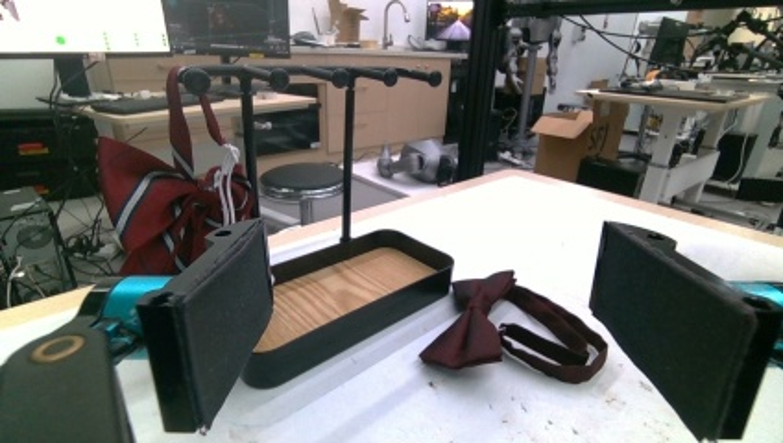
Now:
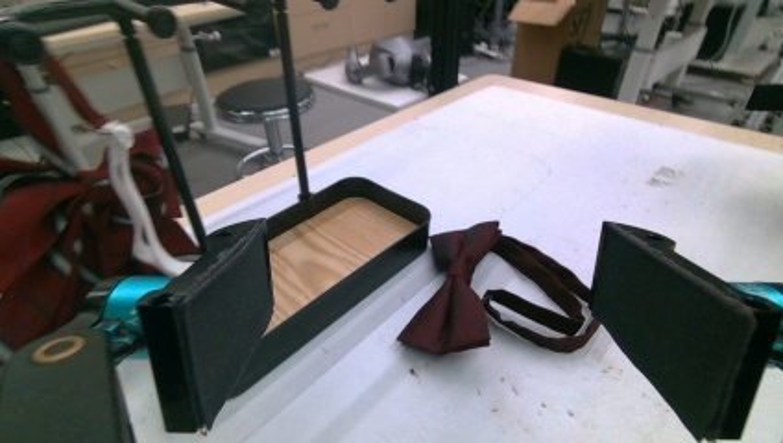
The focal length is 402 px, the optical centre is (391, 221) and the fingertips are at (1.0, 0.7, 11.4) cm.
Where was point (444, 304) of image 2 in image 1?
[462, 328]
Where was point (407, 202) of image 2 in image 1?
[433, 251]
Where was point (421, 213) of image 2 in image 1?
[445, 259]
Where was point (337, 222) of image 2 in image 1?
[370, 264]
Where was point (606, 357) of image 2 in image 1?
[610, 391]
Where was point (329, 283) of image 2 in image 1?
[359, 305]
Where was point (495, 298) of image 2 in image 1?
[508, 332]
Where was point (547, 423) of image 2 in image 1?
[553, 437]
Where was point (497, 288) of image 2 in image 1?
[511, 323]
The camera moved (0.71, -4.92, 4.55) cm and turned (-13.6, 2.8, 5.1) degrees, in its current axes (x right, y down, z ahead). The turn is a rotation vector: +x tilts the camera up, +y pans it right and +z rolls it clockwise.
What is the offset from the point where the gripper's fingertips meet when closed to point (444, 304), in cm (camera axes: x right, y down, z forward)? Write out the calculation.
Same point in image 1: (462, 328)
Lens distortion: small
Without the rotation = (462, 328) rotated by (13.6, -2.8, -5.1) degrees = (445, 224)
Shift in y = 224 - 304 = -80 px
Pixels from centre = 224 - 221 = 3 px
Depth = (focal length · move down - pixels from centre · move ahead) / shift = (402 · (-4.92) - 3 · 4.55) / (-80) = (-1977.84 - 13.65) / (-80) = -1991.49 / (-80) = 24.9 cm
Right of the camera = (x - centre x) · depth / focal length = (444 - 391) · 24.9 / 402 = 3.3 cm
Down from the camera = (y - centre y) · depth / focal length = (304 - 221) · 24.9 / 402 = 5.1 cm
Offset = (right, down, depth) - fingertips = (3.3, 5.1, 24.9) - (1.0, 0.7, 11.4) = (2.3, 4.4, 13.5) cm
Between the fingers? no
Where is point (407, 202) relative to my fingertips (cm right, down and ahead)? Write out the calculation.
Same point in image 1: (433, 251)
Lens distortion: small
Without the rotation = (433, 251) rotated by (13.6, -2.8, -5.1) degrees = (412, 152)
Shift in y = 152 - 202 = -50 px
Pixels from centre = 152 - 221 = -69 px
Depth = (focal length · move down - pixels from centre · move ahead) / shift = (402 · (-4.92) - (-69) · 4.55) / (-50) = (-1977.84 - (-313.95)) / (-50) = -1663.89 / (-50) = 33.3 cm
Right of the camera = (x - centre x) · depth / focal length = (407 - 391) · 33.3 / 402 = 1.3 cm
Down from the camera = (y - centre y) · depth / focal length = (202 - 221) · 33.3 / 402 = -1.6 cm
Offset = (right, down, depth) - fingertips = (1.3, -1.6, 33.3) - (1.0, 0.7, 11.4) = (0.3, -2.3, 21.9) cm
Between the fingers? no
